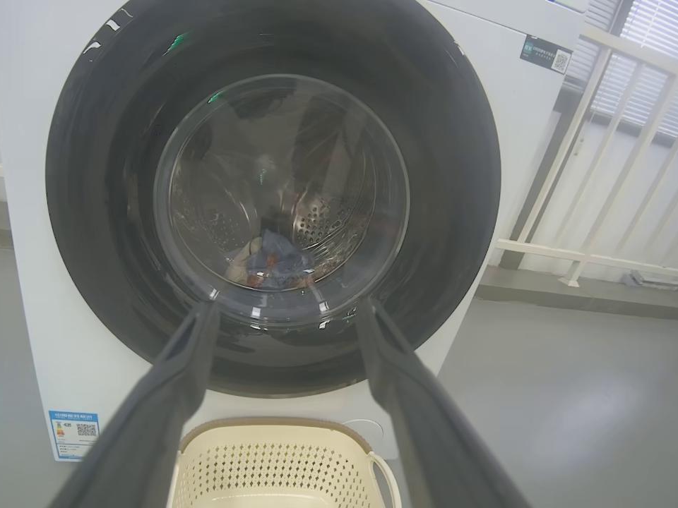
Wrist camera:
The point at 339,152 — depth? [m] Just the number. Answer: 0.395
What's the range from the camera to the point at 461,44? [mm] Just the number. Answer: 353
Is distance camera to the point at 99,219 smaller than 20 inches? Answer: Yes.
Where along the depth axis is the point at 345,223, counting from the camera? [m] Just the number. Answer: 0.444
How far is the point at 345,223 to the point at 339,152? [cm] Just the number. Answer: 9.2
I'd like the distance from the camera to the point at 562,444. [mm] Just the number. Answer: 807
